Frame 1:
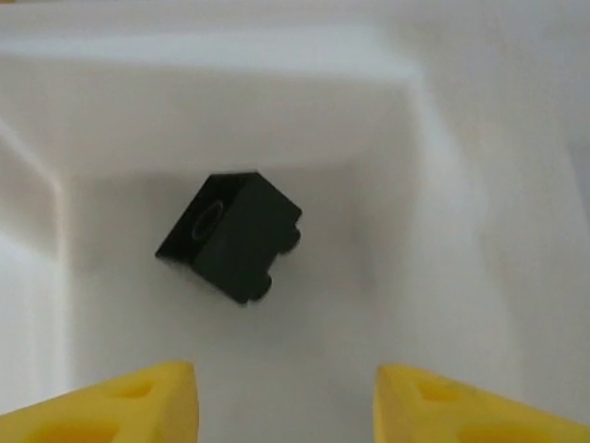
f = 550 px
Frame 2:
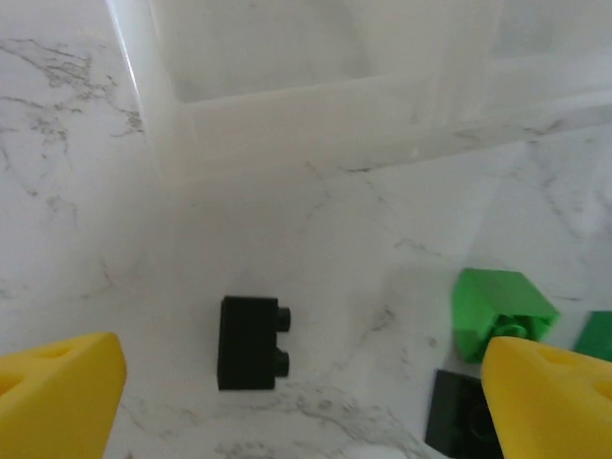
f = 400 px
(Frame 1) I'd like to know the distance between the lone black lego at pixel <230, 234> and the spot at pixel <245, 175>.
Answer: 0.017 meters
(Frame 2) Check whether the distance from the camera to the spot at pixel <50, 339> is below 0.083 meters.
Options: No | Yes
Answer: No
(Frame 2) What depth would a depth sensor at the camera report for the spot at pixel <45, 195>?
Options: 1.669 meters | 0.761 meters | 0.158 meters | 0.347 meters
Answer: 0.158 meters
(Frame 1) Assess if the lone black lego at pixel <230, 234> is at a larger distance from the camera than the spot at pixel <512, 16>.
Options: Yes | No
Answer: Yes
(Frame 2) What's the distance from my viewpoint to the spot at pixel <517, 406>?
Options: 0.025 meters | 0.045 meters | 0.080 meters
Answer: 0.080 meters
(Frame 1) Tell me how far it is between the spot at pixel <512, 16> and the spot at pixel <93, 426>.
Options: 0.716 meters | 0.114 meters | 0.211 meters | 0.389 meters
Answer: 0.114 meters
